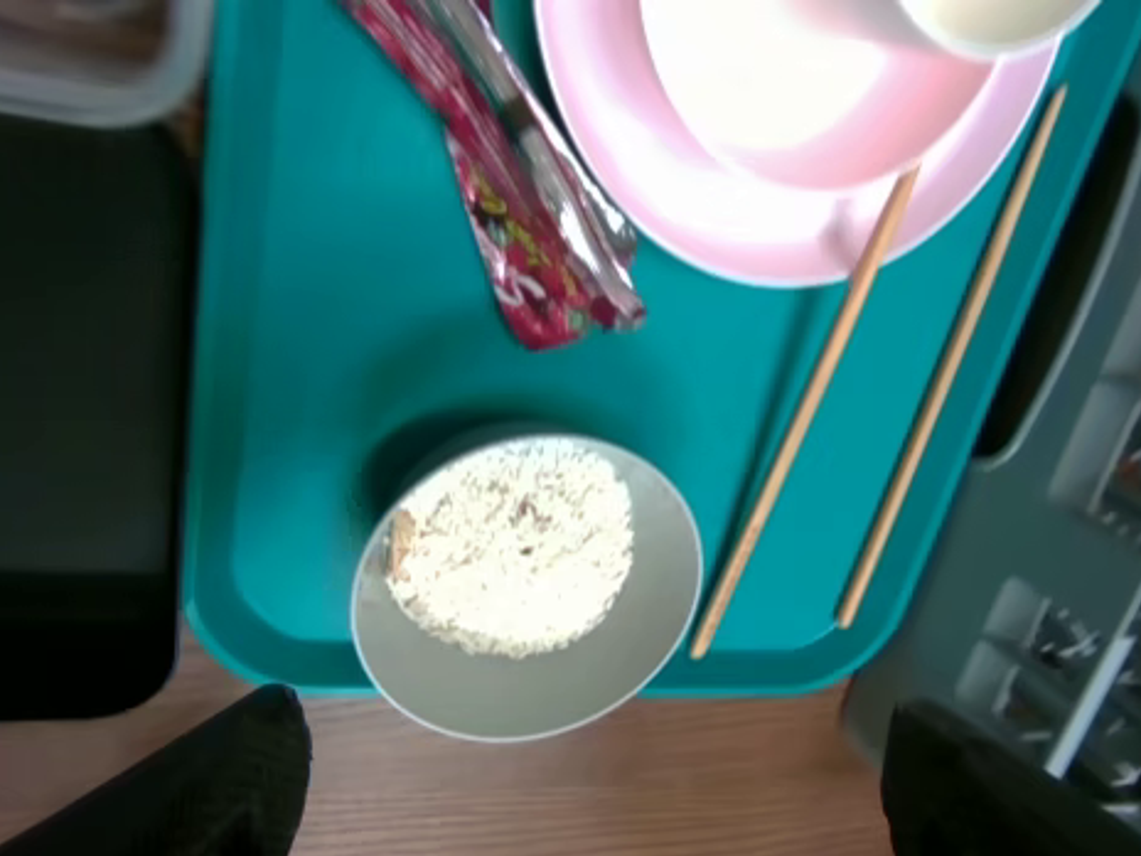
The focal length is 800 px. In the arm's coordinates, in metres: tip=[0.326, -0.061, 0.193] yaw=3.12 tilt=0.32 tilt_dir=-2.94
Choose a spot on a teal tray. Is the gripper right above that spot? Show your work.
Teal tray: at (360, 357)
Where the gripper would land: (420, 333)
Gap right in the image ≈ -0.021 m
Gap up in the image ≈ -0.006 m
Image right, in the arm's axes = (cos(yaw), sin(yaw)) = (cos(3.12), sin(3.12)) = (-1.000, 0.022)
Image up, in the arm's axes = (-sin(yaw), cos(yaw)) = (-0.022, -1.000)
Move = gap right × image right + gap up × image up = -0.021 × (-1.000, 0.022) + (-0.006) × (-0.022, -1.000) = (0.021, 0.006) m
Goal = tip + move = (0.326, -0.061) + (0.021, 0.006) = (0.347, -0.055) m
Distance to move = √(0.021² + 0.006²) = 0.022 m
Lined up (within 0.02 m)? 0.022 ≥ 0.02, so no
